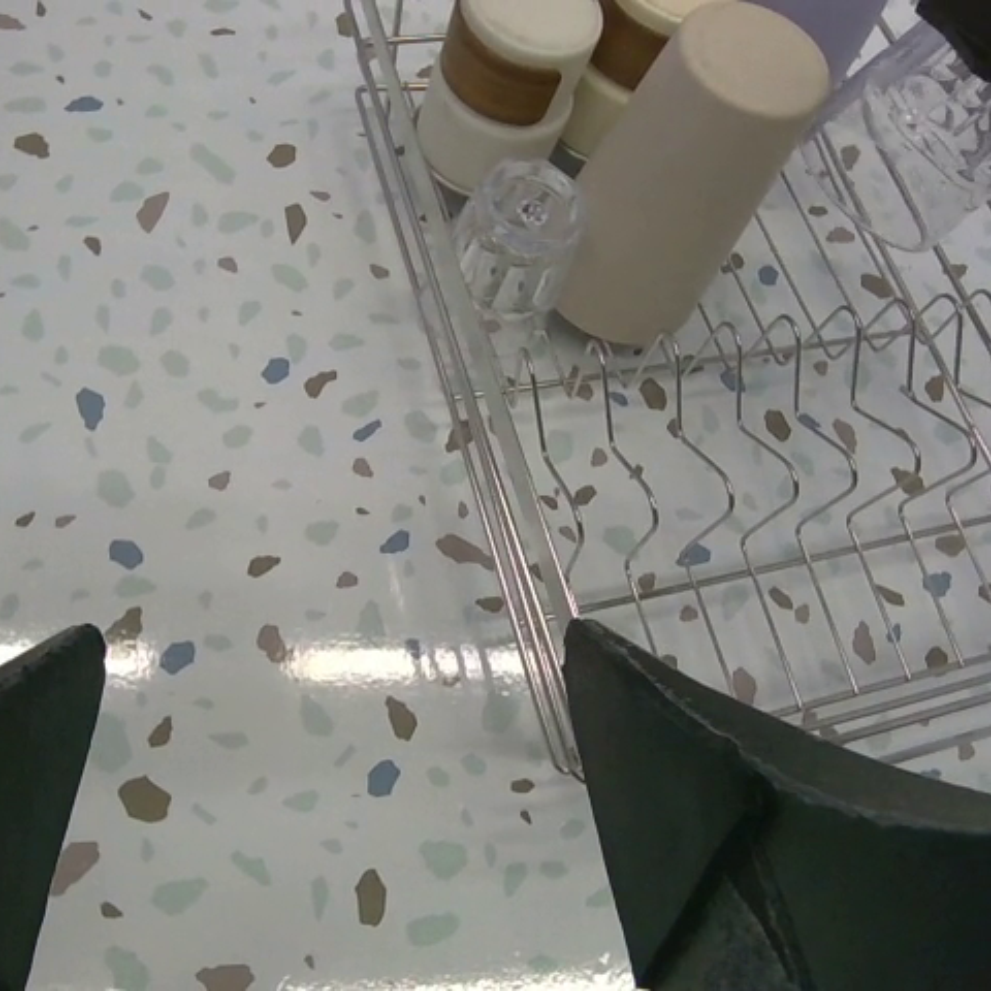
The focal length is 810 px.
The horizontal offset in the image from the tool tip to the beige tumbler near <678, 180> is 0.127 m right.
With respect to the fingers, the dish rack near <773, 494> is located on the right.
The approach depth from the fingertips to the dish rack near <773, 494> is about 0.197 m.
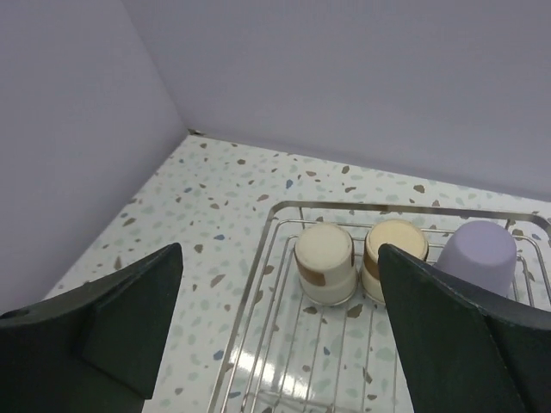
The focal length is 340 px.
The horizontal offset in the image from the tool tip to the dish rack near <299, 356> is 0.022 m right.
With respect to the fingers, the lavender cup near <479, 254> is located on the right.
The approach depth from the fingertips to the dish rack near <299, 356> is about 0.049 m.
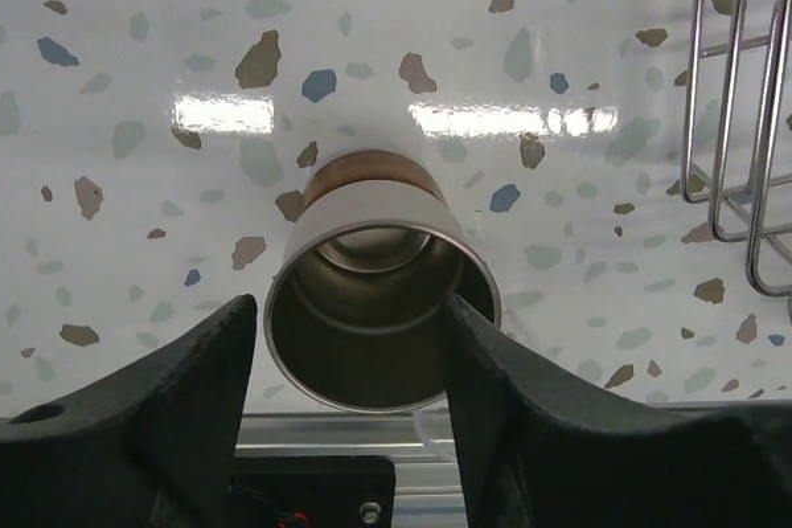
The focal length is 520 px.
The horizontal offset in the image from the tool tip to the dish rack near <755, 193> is 0.134 m right.
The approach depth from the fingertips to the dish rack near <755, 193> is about 0.036 m.
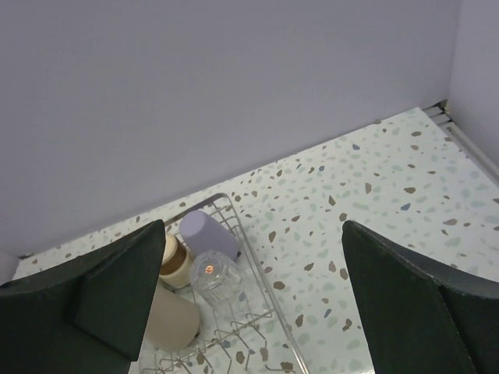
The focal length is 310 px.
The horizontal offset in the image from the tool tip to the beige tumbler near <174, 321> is 0.123 m left.
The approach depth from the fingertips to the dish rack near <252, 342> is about 0.046 m.
